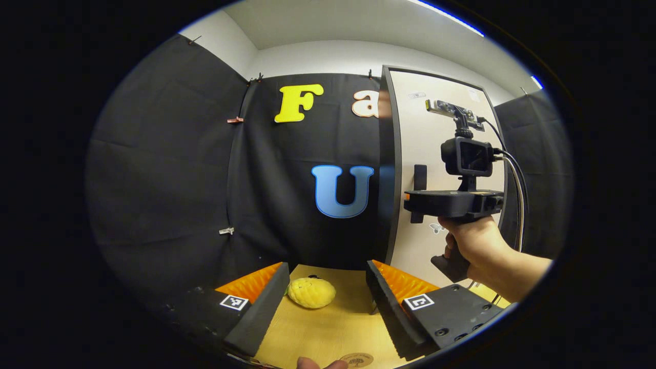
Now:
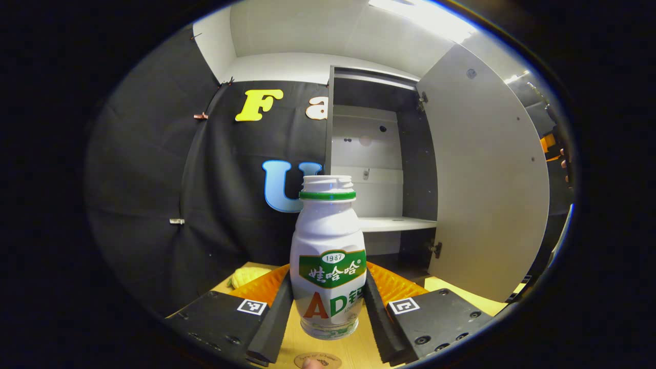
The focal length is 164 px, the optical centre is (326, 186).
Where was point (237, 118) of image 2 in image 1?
[276, 119]
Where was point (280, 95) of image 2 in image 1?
[319, 91]
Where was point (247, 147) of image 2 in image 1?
[292, 151]
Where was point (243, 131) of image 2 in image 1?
[285, 134]
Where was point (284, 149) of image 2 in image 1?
[332, 152]
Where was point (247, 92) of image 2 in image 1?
[282, 89]
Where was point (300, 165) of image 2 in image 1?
[351, 169]
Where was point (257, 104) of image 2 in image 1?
[295, 102]
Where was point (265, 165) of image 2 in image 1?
[314, 170]
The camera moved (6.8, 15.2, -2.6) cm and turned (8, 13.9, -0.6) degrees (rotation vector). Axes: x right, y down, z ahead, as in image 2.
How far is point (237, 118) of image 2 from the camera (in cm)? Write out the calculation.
Same point in image 1: (276, 119)
Lens distortion: too large to triangulate
Depth by eye ~ 82.7 cm
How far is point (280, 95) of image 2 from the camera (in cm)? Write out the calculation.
Same point in image 1: (319, 91)
Lens distortion: too large to triangulate
Depth by eye ~ 90.5 cm
